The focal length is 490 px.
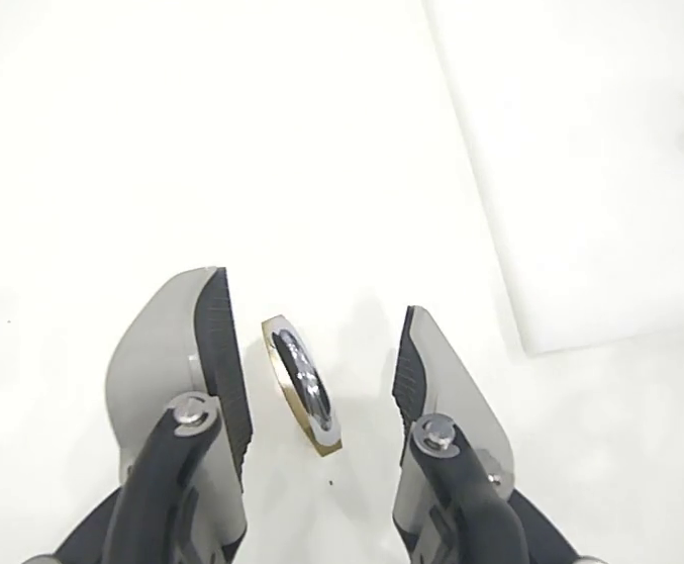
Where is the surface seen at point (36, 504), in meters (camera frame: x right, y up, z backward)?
(-0.109, -0.079, -0.159)

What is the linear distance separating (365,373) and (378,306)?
26mm

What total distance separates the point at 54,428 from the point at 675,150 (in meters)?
0.27

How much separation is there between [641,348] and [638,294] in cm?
2.1

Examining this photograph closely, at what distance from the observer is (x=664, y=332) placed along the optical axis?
0.19 metres

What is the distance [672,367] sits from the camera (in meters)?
0.19

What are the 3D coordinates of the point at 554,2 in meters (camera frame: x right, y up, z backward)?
(0.096, 0.126, -0.226)

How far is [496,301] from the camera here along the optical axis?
0.622 ft

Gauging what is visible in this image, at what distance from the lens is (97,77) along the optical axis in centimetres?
20.1

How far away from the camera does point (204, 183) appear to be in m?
0.19

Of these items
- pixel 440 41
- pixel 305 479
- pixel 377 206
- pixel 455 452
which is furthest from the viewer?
pixel 440 41

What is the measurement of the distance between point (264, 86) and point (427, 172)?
0.252ft

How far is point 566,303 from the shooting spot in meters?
0.19

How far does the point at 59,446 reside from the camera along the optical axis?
0.17 meters

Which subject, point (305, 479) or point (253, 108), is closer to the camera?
point (305, 479)

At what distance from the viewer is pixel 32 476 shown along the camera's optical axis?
0.16m

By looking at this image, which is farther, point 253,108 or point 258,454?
point 253,108
